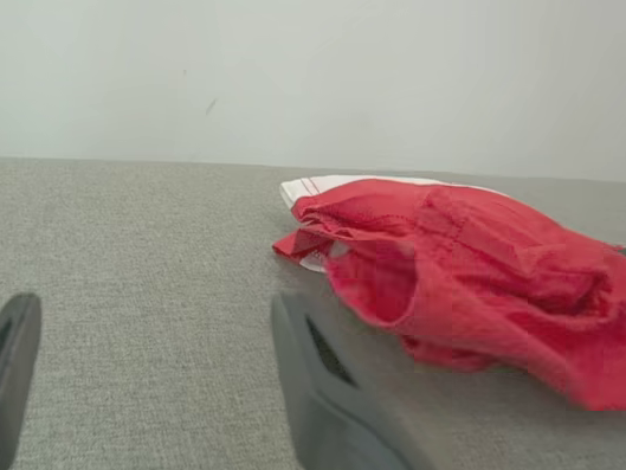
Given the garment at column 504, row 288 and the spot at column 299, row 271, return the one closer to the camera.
The garment at column 504, row 288 sits closer.
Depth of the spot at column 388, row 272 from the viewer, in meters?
0.254 m.
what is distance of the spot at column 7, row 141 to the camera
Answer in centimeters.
Close to 50.0 cm.
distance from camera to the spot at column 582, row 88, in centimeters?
Somewhere near 72.7 cm.
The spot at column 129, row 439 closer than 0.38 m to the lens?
Yes
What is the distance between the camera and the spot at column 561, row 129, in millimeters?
The depth is 745 mm.
